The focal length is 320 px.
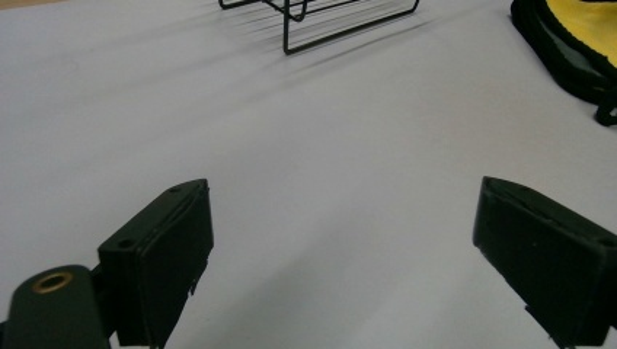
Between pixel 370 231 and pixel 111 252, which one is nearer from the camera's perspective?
pixel 111 252

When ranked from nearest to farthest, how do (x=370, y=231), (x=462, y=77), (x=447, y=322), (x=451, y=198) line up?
(x=447, y=322), (x=370, y=231), (x=451, y=198), (x=462, y=77)

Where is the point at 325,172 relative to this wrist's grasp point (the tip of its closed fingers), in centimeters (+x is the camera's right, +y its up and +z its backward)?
(0.1, 0.9, -8.5)

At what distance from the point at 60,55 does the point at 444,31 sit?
37.1cm

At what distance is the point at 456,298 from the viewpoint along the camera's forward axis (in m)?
0.15

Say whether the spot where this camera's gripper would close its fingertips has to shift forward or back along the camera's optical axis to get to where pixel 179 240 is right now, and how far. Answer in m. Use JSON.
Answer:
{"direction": "back", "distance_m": 0.039}

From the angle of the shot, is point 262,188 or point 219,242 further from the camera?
point 262,188

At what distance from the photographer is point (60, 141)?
0.19m

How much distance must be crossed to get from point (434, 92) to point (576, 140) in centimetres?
11.4

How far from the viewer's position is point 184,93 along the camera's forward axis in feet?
0.77

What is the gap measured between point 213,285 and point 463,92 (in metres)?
0.25

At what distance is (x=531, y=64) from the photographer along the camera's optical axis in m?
0.32

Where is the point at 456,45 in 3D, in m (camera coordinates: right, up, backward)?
(0.156, 0.137, -0.332)

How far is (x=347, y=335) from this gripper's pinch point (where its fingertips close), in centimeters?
6.8

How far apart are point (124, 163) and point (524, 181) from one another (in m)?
0.26

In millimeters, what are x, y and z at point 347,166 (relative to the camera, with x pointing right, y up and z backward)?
(24, 5, -203)

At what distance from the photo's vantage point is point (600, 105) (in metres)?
0.27

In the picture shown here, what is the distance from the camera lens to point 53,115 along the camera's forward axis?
0.21 metres

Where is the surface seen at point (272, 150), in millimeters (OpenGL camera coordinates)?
(-23, 16, -206)

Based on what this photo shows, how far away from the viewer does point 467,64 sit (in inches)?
12.13

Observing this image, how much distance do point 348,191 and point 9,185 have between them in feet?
0.61

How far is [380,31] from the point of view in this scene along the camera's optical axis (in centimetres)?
33.6

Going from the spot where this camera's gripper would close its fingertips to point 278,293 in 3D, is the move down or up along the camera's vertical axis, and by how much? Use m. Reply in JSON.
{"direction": "down", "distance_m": 0.048}

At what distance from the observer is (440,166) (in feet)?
0.69

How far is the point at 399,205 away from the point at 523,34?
1.050ft

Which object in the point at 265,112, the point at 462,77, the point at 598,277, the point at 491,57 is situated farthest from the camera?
the point at 491,57

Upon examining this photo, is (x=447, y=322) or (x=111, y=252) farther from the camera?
(x=447, y=322)
